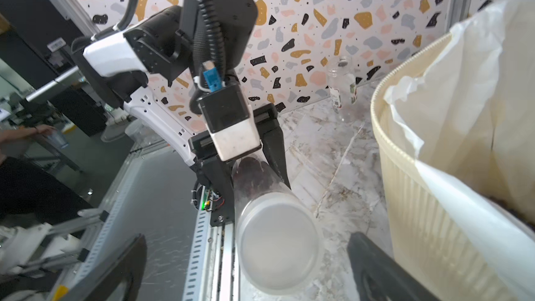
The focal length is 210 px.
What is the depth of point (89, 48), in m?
0.368
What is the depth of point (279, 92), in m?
0.770
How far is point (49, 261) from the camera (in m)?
0.647
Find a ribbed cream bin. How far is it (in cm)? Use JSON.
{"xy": [435, 252], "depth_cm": 18.2}
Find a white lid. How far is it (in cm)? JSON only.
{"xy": [280, 245], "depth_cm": 12.4}
